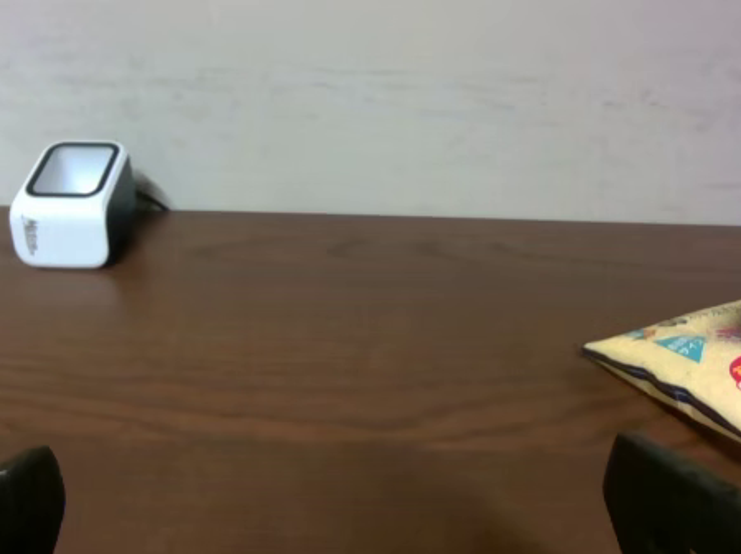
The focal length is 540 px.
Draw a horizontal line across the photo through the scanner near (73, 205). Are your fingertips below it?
yes
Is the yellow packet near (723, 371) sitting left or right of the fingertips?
right
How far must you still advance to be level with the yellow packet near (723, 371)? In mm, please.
196 millimetres
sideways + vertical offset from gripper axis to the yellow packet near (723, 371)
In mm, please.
236 millimetres right and 100 millimetres down
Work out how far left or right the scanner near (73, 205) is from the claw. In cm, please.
21.8 centimetres left
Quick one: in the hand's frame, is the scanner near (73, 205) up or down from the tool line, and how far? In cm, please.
5.0 centimetres down
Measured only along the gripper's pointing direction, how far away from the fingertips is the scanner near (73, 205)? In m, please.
0.379 metres
